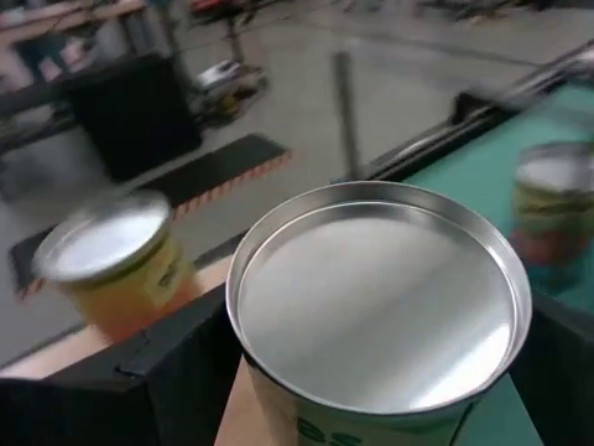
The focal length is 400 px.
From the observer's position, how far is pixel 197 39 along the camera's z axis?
4.18 m

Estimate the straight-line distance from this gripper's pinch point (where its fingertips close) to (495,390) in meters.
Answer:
0.20

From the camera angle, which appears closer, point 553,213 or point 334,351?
point 334,351

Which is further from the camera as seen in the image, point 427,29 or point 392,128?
point 427,29

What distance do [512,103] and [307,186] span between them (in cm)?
153.8

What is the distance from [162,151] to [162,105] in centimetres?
27.2

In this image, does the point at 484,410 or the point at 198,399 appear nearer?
the point at 198,399

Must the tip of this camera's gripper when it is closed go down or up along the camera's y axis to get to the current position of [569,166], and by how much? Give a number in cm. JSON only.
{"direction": "up", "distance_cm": 6.0}

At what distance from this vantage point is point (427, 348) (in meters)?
0.08

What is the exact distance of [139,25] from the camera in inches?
104.25

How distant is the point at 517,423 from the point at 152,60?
2.47m

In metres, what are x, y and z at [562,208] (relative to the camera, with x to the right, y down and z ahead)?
(0.178, -0.010, 0.252)

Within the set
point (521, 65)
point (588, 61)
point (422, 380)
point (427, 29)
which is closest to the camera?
point (422, 380)

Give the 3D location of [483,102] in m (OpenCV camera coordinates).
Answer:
(0.251, -0.163, 0.518)

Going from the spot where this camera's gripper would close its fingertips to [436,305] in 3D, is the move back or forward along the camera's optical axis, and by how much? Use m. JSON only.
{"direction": "back", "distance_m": 0.023}

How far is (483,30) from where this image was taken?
11.128ft

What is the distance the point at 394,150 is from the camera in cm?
214.5

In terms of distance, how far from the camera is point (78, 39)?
254.3cm

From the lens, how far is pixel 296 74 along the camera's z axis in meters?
3.35

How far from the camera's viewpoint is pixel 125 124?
2.35 meters

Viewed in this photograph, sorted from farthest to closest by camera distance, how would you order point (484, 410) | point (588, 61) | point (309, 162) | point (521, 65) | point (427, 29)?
point (427, 29) → point (521, 65) → point (309, 162) → point (588, 61) → point (484, 410)

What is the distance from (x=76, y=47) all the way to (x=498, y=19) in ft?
11.35

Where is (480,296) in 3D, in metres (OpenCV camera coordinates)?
(0.041, 0.016, 0.085)

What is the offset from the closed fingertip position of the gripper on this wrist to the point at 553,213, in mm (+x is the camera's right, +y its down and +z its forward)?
(155, -27, 149)

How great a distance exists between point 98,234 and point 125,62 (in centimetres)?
232.0

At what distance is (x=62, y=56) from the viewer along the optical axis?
2562 millimetres

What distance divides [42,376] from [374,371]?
0.950 feet
